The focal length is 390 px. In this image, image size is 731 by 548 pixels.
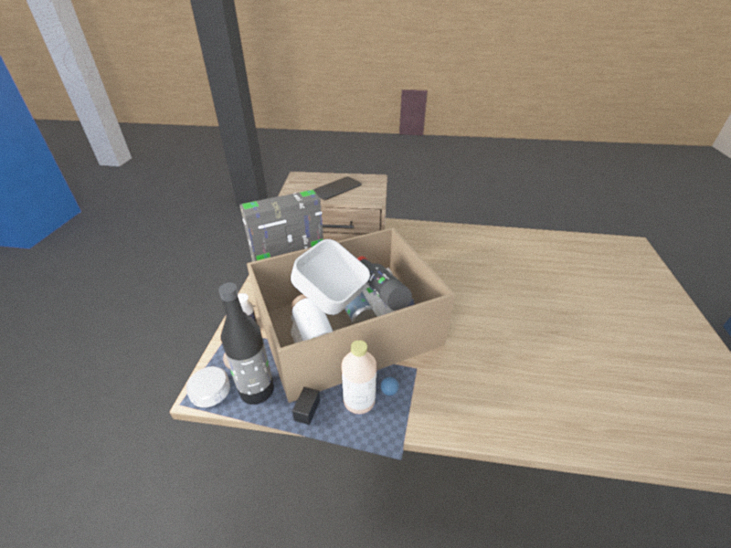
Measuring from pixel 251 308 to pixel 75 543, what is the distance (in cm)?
100.8

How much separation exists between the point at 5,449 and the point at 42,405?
18.7 centimetres

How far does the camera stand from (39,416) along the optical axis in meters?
1.557

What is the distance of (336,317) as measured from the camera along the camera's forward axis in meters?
1.048

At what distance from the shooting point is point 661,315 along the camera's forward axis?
106.3 centimetres

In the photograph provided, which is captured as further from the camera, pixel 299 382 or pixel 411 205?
pixel 411 205

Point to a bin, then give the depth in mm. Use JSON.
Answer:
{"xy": [329, 276], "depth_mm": 951}

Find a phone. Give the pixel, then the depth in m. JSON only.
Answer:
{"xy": [336, 187], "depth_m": 1.213}

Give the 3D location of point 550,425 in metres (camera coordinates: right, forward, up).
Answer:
(0.383, 0.814, -0.313)

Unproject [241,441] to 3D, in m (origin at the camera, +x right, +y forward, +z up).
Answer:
(-0.467, 1.481, -0.632)

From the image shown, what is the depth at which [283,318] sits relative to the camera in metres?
1.045

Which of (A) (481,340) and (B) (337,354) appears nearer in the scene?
(B) (337,354)

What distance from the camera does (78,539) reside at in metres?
1.232

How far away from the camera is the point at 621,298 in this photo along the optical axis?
3.664 feet

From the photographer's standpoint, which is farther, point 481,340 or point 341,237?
point 341,237

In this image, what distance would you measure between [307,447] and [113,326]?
3.907 feet

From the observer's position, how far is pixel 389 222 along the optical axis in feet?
4.684

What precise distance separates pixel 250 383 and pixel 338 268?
0.337 meters

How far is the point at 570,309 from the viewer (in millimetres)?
1081

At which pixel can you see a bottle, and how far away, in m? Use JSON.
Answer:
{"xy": [386, 286], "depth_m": 0.876}

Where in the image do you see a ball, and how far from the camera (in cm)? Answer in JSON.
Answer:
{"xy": [389, 385], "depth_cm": 84.3}
